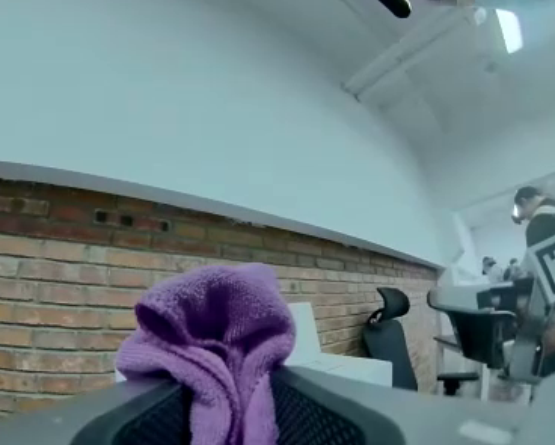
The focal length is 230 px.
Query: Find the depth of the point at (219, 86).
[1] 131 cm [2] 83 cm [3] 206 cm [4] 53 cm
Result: [2] 83 cm
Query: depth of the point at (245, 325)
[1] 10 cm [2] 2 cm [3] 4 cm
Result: [1] 10 cm
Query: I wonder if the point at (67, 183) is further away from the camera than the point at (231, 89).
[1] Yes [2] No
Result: [2] No
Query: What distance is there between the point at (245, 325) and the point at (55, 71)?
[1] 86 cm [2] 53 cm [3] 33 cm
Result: [1] 86 cm
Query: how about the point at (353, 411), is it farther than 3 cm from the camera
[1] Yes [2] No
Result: [1] Yes
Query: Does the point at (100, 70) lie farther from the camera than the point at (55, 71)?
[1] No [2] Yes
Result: [2] Yes
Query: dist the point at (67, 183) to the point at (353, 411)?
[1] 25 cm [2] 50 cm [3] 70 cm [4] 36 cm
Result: [3] 70 cm
